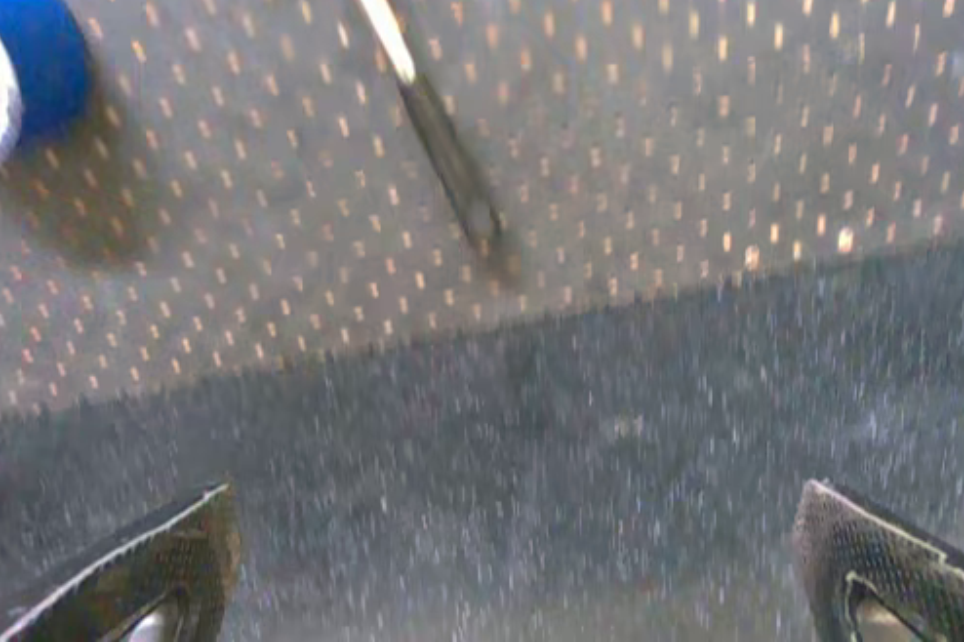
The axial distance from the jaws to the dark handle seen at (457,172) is 23 centimetres.
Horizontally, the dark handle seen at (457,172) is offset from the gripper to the left.
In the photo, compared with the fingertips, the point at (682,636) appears lower.
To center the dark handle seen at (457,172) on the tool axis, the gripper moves 3 centimetres left and 2 centimetres down.
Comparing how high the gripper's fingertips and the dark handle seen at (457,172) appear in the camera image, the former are lower.
